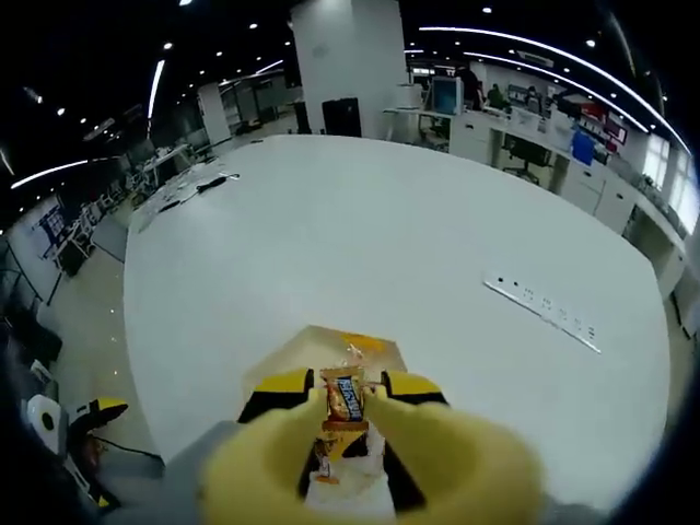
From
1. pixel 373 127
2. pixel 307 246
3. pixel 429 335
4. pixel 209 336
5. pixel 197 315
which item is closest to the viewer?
pixel 429 335

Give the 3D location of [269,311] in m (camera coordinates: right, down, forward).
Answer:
(-0.124, 0.073, 0.346)

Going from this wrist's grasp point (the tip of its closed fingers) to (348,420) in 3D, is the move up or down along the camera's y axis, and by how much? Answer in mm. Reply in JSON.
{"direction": "down", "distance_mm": 27}

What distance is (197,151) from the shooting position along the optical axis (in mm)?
4277

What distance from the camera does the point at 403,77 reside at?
7.353 ft

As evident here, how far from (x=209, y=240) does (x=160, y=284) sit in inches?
6.99

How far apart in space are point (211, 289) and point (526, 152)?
3123 mm

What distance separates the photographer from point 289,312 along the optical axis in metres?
0.342

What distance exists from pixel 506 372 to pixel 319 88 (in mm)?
3188

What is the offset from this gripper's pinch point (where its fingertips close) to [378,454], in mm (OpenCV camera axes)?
(20, 139, 48)

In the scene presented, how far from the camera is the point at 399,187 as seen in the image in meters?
0.591

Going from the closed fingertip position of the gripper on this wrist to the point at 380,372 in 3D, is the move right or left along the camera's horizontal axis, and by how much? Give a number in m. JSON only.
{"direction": "right", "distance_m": 0.027}

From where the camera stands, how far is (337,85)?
83.23 inches

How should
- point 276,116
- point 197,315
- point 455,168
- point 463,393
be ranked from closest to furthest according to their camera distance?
point 463,393 < point 197,315 < point 455,168 < point 276,116

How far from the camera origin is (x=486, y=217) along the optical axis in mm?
467

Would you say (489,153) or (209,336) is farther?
(489,153)

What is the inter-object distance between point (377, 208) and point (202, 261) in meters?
0.428

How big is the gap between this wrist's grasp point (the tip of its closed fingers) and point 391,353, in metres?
0.140

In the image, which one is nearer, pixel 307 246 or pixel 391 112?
pixel 307 246

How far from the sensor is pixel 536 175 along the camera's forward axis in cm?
193.8

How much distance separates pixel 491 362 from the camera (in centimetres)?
24.3

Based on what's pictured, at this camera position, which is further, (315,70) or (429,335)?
(315,70)

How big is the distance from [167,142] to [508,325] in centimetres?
650.0

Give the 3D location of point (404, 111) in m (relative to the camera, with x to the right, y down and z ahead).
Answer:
(0.566, -1.559, 1.901)

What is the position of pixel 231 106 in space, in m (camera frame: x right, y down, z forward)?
(-3.080, -4.190, 4.430)

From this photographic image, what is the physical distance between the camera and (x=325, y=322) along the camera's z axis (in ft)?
1.062

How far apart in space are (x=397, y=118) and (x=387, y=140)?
12.30 inches
